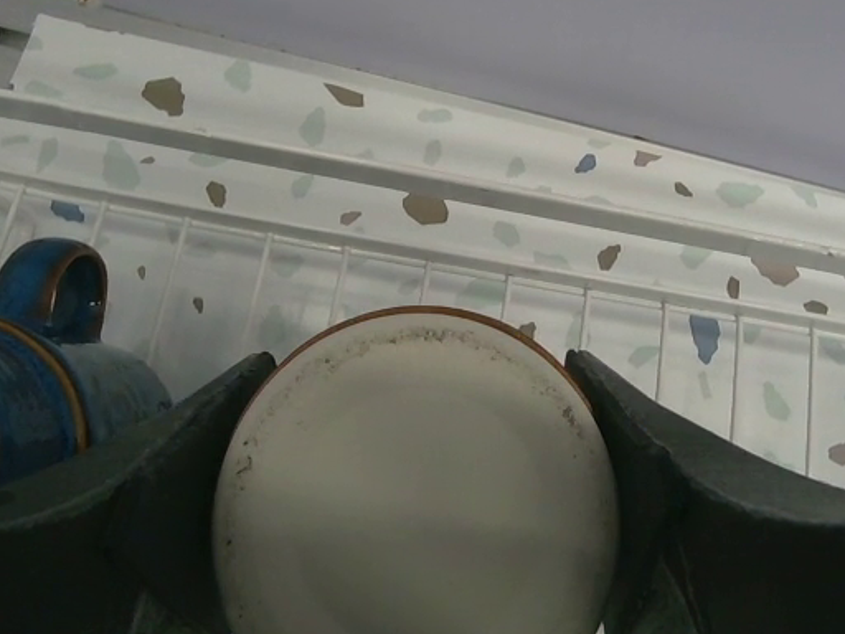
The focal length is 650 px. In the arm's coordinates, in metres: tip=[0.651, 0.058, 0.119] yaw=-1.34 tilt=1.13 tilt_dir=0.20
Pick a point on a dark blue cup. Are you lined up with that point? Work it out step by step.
Dark blue cup: pixel (25, 388)
Where the gripper would land if lowered vertically: (424, 364)
Gap right in the image: about -0.077 m
Gap up in the image: about -0.009 m
Image right, in the arm's axes = (cos(yaw), sin(yaw)) = (cos(-1.34), sin(-1.34)) = (0.229, -0.973)
Image up, in the arm's axes = (-sin(yaw), cos(yaw)) = (0.973, 0.229)
Move = gap right * image right + gap up * image up = -0.077 * (0.229, -0.973) + (-0.009) * (0.973, 0.229) = (-0.026, 0.073) m
New position = tip + move = (0.651, 0.058) + (-0.026, 0.073) = (0.625, 0.131) m
Length of the move = sqrt((-0.026)^2 + 0.073^2) = 0.077 m
Lined up (within 0.02 m)? 0.077 >= 0.02, so no
